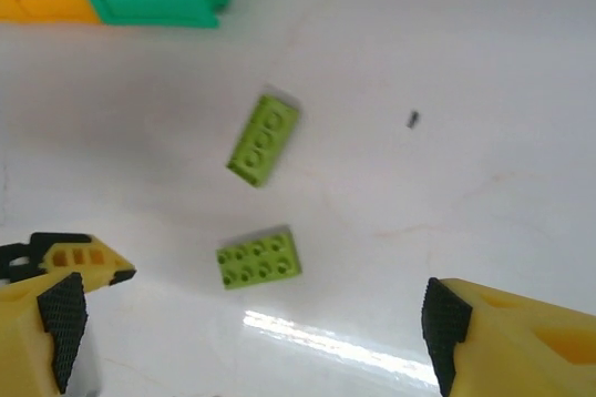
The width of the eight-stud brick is 3 cm.
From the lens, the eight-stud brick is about 32 cm away.
